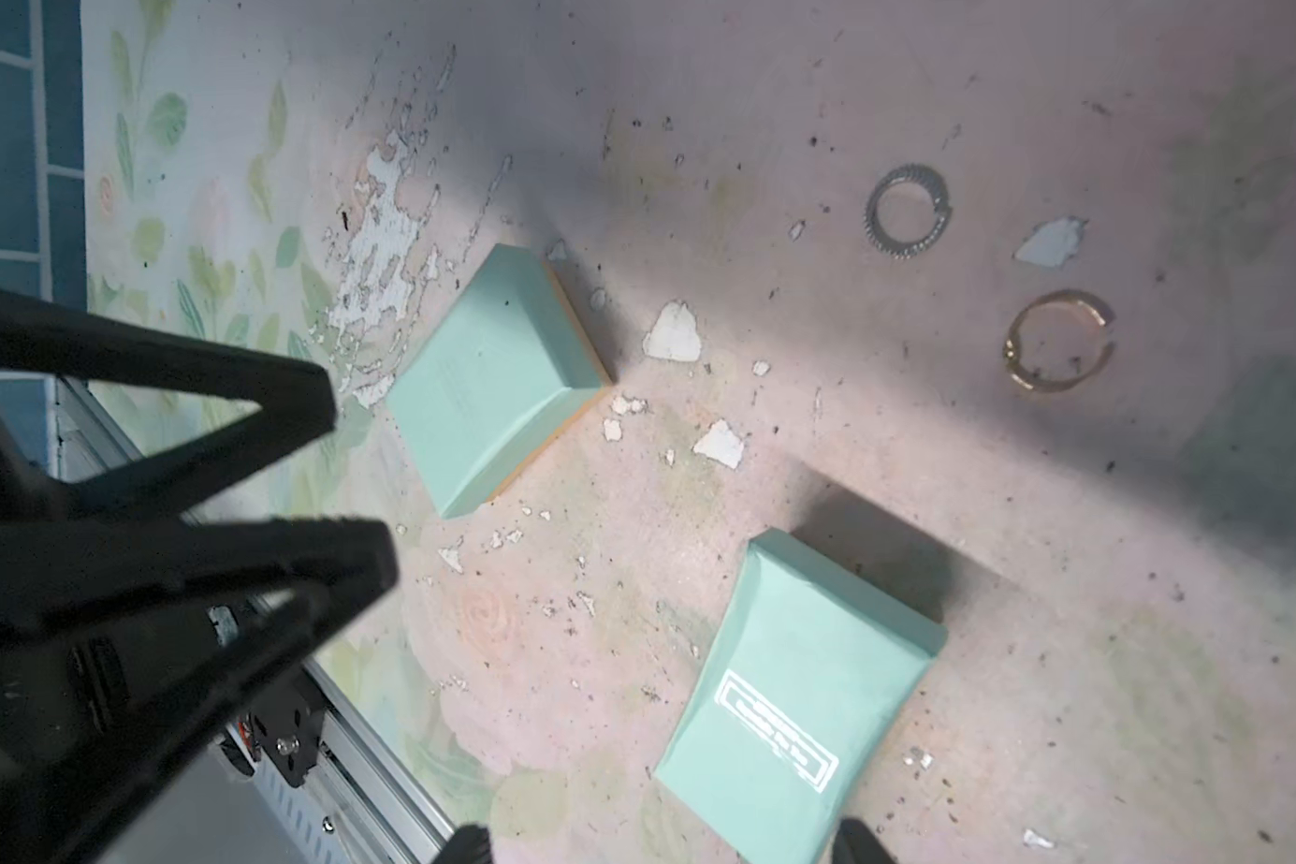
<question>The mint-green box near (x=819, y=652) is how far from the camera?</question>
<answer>6.2 in</answer>
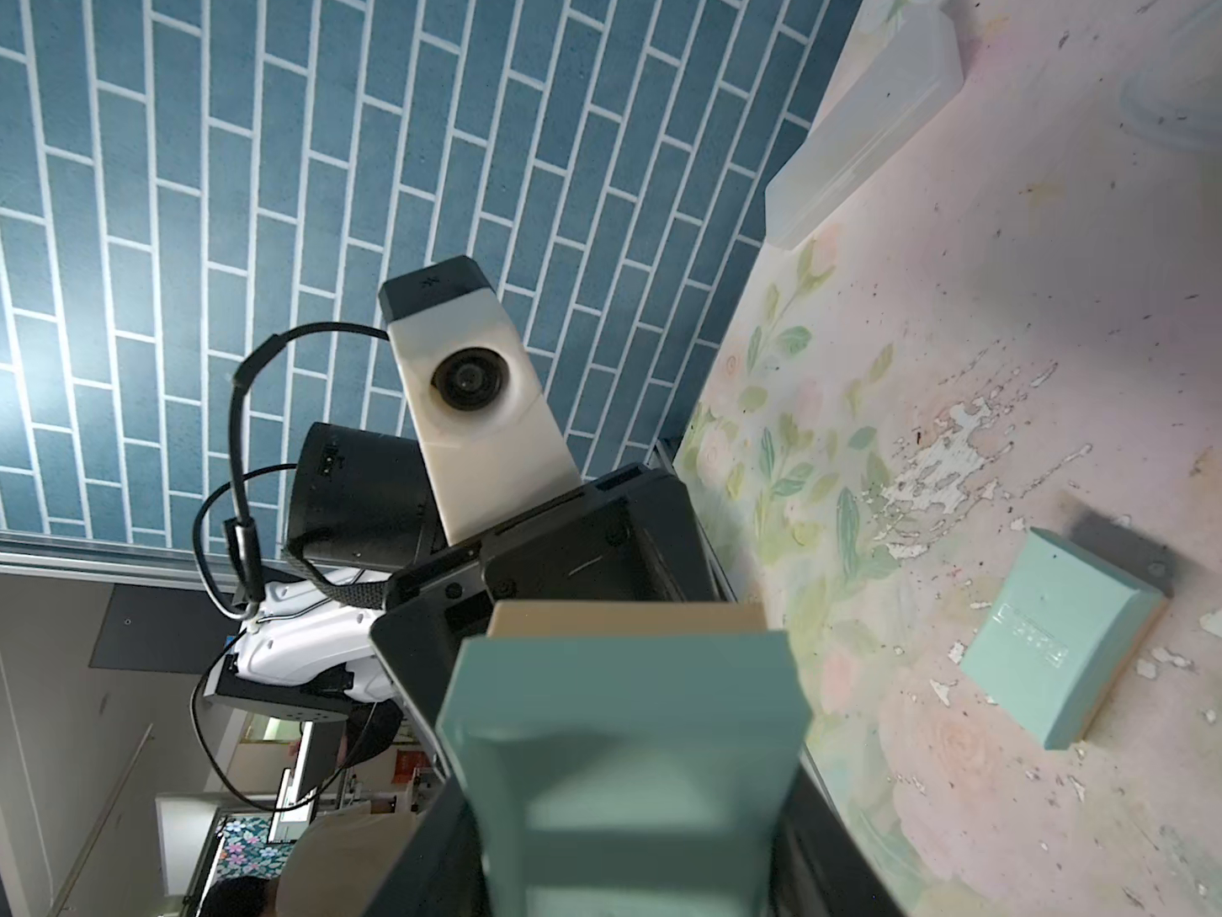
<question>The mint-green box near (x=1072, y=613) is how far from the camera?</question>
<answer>9.9 in</answer>
